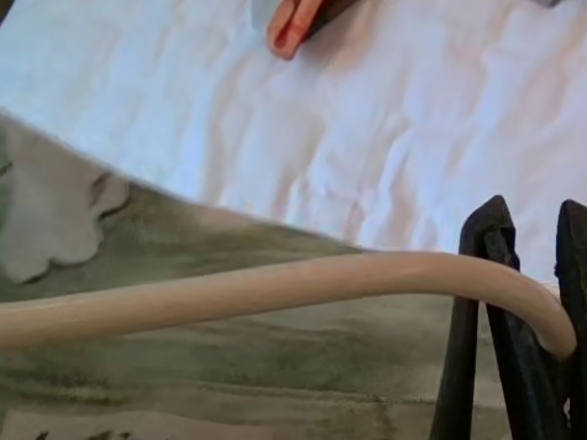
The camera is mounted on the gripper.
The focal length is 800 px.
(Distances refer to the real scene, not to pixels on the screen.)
[request] How far are pixel column 40, row 19 and pixel column 315, row 83 from each other? Use a full sentence.
[reply] As the crow flies, pixel column 40, row 19 to pixel column 315, row 83 is 372 millimetres.
[request] whats closer to the camera pixel column 40, row 19 or pixel column 449, row 190
Use a full sentence.
[reply] Depth-wise, of pixel column 40, row 19 and pixel column 449, row 190, the nearer is pixel column 449, row 190.
[request] What's the depth to pixel column 258, row 198? Use a full sentence.
[reply] The camera sees pixel column 258, row 198 at a depth of 625 millimetres.
